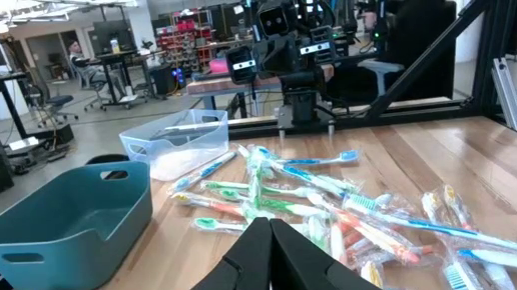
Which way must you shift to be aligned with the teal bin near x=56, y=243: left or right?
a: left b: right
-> a
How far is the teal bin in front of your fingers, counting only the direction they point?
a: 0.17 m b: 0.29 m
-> a
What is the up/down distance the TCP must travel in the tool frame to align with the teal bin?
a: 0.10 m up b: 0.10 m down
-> b
